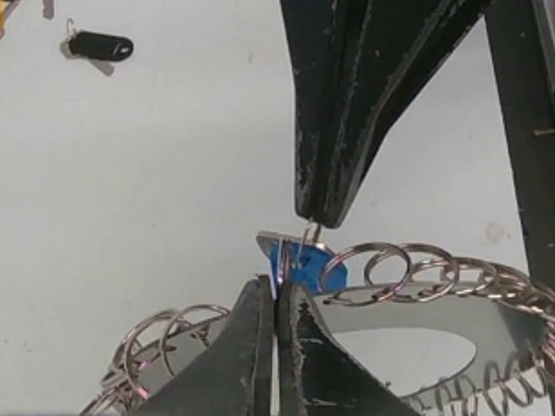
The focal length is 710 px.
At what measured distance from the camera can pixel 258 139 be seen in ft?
1.511

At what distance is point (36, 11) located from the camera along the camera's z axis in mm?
542

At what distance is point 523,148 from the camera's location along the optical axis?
443mm

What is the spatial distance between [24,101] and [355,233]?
0.257 meters

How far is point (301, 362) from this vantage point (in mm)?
99

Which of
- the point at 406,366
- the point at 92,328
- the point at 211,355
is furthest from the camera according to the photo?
the point at 92,328

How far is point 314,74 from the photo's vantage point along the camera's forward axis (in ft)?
0.506

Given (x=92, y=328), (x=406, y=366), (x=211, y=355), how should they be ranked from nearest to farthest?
(x=211, y=355) → (x=406, y=366) → (x=92, y=328)

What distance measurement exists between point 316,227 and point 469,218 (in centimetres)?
9.1

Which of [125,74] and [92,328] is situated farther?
[125,74]

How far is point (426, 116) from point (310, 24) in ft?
1.055

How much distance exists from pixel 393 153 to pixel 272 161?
0.251 ft

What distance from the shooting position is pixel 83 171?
467 millimetres

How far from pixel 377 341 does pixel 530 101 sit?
19.8 cm

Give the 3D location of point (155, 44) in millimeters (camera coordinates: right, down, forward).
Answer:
(-88, -119, 512)

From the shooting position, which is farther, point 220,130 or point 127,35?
point 127,35

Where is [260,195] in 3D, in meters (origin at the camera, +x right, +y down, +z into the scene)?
(-0.011, -0.008, 0.440)

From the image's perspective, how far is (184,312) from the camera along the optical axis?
0.395 m

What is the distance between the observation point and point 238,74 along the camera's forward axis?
1.606 feet

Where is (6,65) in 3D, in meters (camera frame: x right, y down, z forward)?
(-0.199, -0.105, 0.519)

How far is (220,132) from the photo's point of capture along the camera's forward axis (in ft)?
1.535

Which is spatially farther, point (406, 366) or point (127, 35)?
point (127, 35)

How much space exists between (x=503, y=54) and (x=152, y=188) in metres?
0.255
